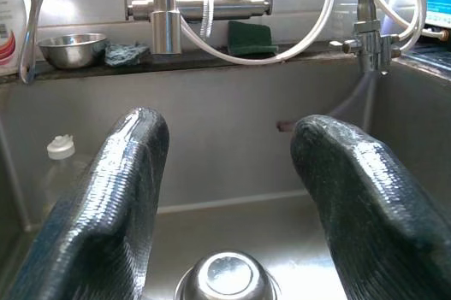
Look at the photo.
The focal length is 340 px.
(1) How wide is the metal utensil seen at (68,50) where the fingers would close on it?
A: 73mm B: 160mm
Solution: A
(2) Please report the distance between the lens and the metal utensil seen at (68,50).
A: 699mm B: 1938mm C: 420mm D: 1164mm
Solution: C
